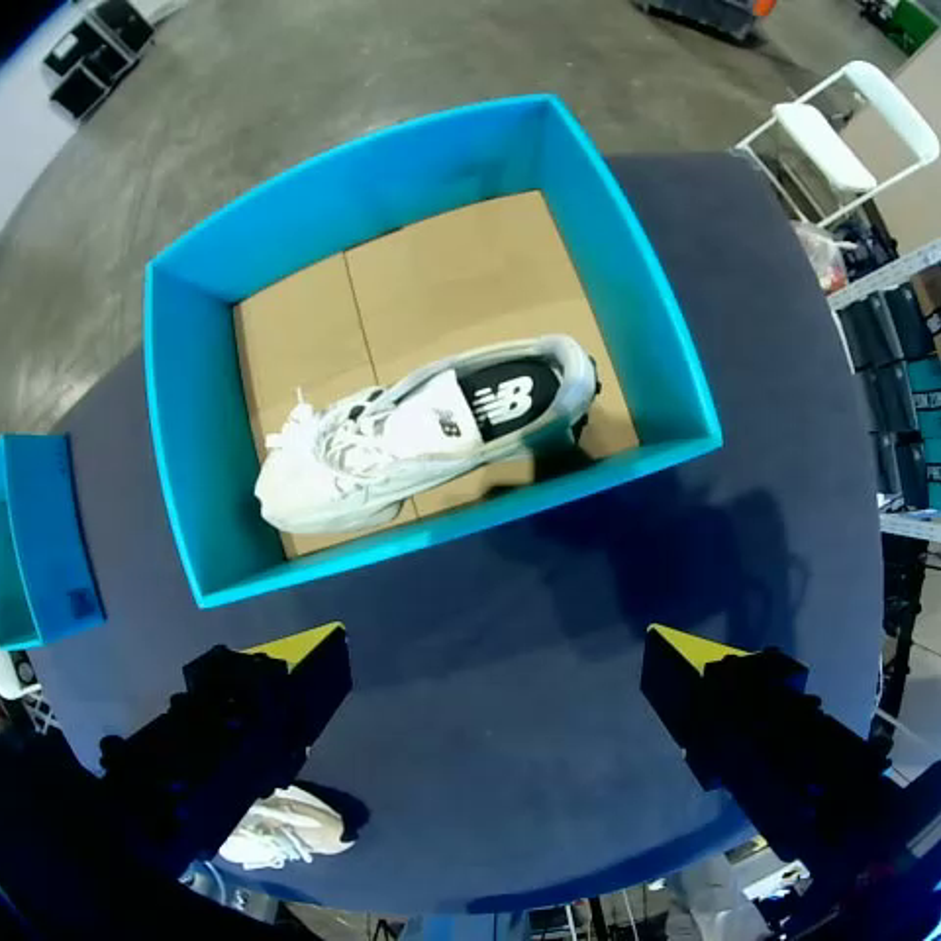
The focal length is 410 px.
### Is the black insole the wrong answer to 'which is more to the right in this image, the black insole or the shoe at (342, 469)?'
no

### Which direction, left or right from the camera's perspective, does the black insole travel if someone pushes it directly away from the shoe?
right

